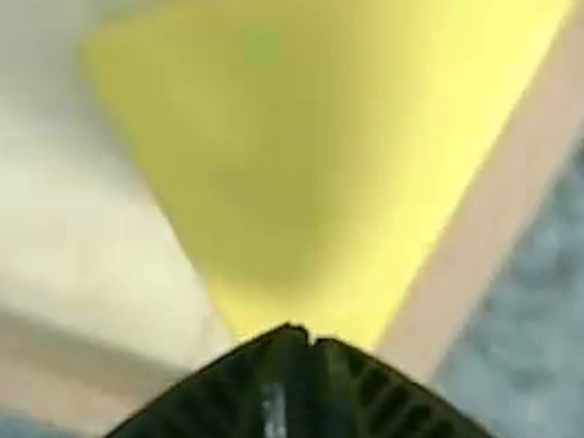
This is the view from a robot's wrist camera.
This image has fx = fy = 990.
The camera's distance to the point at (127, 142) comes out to 5 in.
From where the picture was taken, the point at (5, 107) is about 5 in away.
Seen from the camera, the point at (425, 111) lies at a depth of 5 in.
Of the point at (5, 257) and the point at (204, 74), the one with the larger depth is the point at (5, 257).
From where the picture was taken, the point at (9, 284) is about 6 in away.
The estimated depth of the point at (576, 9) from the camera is 4 in.
